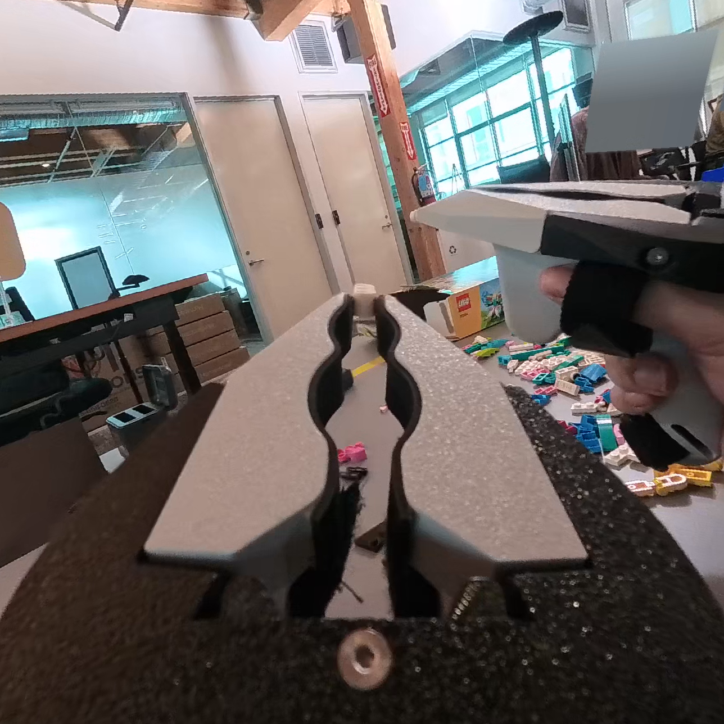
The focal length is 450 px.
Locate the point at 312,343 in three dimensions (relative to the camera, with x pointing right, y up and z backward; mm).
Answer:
(-12, 5, -109)

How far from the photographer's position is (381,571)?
0.756 ft

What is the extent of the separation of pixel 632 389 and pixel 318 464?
0.498 feet

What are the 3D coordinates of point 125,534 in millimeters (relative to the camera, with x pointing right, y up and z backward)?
(-35, -25, -67)

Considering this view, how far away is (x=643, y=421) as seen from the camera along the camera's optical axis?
0.633 ft

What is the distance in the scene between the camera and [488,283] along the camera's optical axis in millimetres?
592

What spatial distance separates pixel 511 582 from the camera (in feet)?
0.206

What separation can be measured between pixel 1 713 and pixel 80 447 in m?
0.501

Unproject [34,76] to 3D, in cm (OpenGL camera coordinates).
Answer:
(-232.2, 203.1, -311.6)

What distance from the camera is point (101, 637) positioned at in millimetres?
56

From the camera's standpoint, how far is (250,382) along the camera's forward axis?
0.315 ft

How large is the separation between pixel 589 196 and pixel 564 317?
5.5cm

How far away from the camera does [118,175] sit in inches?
140.80

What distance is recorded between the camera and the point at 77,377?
7.513 feet

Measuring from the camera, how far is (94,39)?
3348mm
